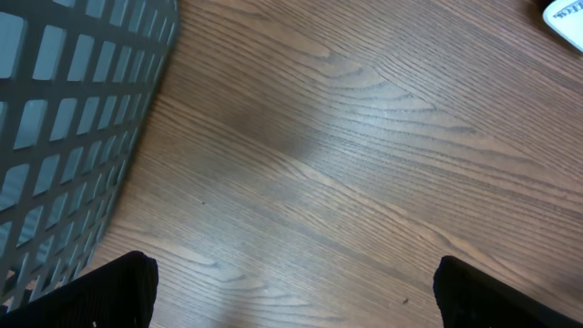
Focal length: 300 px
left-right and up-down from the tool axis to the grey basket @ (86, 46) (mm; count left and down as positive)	[113, -60]
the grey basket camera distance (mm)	160
